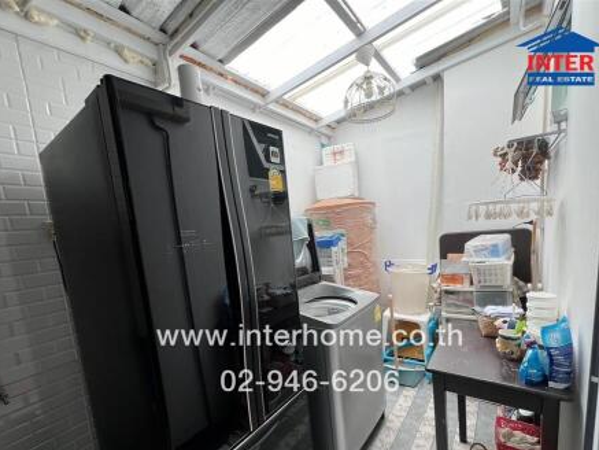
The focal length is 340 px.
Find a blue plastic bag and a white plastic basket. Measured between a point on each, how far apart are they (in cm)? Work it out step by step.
Blue plastic bag: at (559, 353), depth ≈ 114.5 cm
White plastic basket: at (492, 273), depth ≈ 187.5 cm
Gap across the image ≈ 32.3 cm
Depth gap = 187.5 - 114.5 = 73.0 cm
Distance = √(gap across the image² + depth gap²) = √(32.3² + 73.0²) = 79.8 cm
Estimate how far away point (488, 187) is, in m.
2.508
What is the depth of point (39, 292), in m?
1.486
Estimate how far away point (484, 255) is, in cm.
191.6
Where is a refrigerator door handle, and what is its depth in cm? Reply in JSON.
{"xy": [239, 277], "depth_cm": 123.0}
